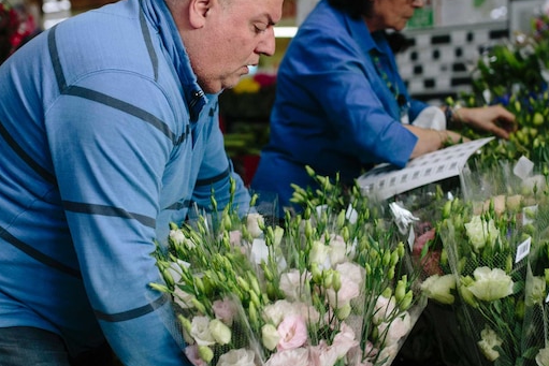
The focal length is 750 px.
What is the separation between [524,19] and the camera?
4.63 meters

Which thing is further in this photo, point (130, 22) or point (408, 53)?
point (408, 53)

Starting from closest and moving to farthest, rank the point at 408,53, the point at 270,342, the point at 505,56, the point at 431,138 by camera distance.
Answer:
the point at 270,342, the point at 431,138, the point at 505,56, the point at 408,53

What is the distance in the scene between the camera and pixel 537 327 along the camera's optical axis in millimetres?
1081

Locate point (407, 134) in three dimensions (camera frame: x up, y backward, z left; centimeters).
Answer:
(12, -179, -32)

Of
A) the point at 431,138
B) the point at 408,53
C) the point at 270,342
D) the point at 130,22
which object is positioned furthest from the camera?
the point at 408,53

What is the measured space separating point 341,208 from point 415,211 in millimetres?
133

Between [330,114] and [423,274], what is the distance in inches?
30.8

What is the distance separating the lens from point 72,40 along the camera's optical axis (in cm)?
105

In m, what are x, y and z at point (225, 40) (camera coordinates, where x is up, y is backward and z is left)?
(0.21, -1.11, 0.07)

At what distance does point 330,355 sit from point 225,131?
3.36 metres

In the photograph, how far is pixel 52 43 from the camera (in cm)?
107

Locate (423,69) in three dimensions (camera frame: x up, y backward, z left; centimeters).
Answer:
(77, -509, -101)

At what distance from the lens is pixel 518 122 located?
1938 millimetres

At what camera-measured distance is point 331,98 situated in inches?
73.6

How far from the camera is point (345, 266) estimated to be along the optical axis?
100cm

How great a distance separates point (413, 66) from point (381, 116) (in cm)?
346

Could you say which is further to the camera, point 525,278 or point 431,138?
point 431,138

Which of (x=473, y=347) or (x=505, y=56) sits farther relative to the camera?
(x=505, y=56)

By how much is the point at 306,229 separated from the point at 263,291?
157 millimetres

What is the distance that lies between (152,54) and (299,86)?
0.96 metres

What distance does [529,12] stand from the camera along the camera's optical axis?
4.61 metres

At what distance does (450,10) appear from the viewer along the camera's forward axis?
4.92m
